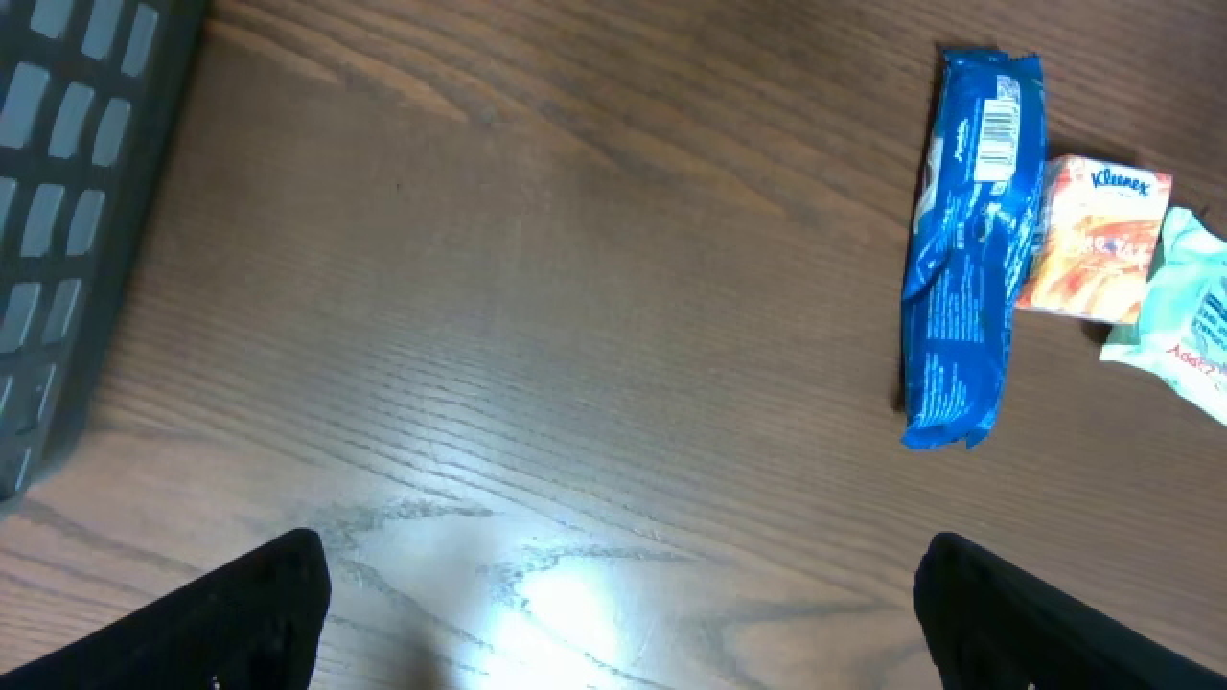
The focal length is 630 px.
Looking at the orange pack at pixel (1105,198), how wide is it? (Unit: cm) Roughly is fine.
5
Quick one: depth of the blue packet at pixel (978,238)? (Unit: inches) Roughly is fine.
12
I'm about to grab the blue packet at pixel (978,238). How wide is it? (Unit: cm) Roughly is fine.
5
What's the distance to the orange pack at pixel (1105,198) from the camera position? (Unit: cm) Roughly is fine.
29
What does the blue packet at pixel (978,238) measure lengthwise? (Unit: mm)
189
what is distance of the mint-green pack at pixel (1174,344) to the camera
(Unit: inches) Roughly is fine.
12
